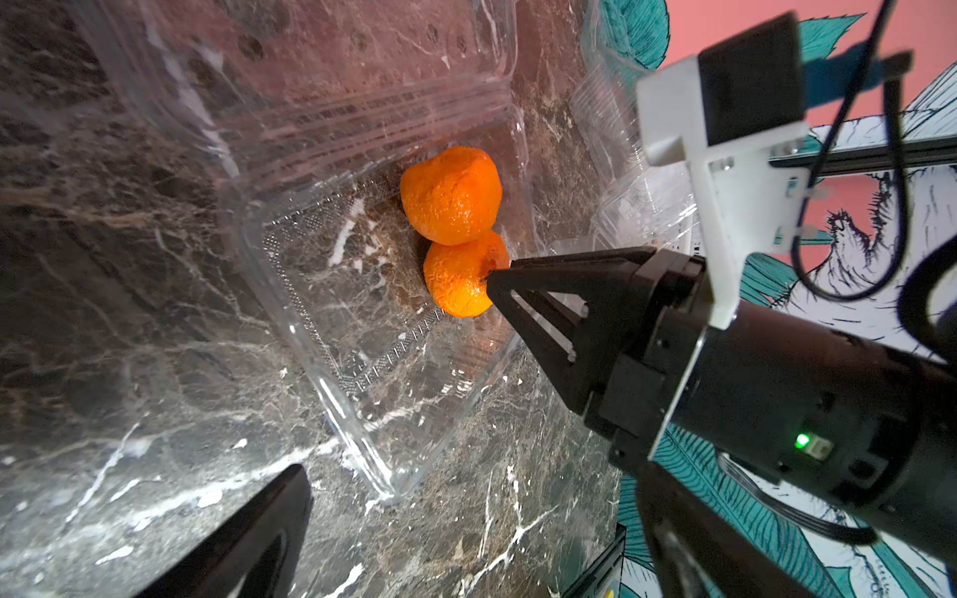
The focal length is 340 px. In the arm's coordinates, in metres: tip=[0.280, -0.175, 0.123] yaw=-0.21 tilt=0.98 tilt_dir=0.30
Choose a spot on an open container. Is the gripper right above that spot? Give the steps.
Open container: pixel (341, 414)
Spot straight below the gripper: (292, 395)
Error right in the image: about 0.026 m
Error up in the image: about -0.017 m
Image right, in the arm's axes = (cos(yaw), sin(yaw)) = (cos(-0.21), sin(-0.21)) = (0.978, -0.208)
Image up, in the arm's axes = (-sin(yaw), cos(yaw)) = (0.208, 0.978)
Move = error right * image right + error up * image up = 0.026 * (0.978, -0.208) + (-0.017) * (0.208, 0.978) = (0.022, -0.022) m
Goal = tip + move = (0.280, -0.175) + (0.022, -0.022) = (0.302, -0.197) m
Length of the move = sqrt(0.022^2 + (-0.022)^2) = 0.031 m
Lined up (within 0.02 m)? 0.031 >= 0.02, so no
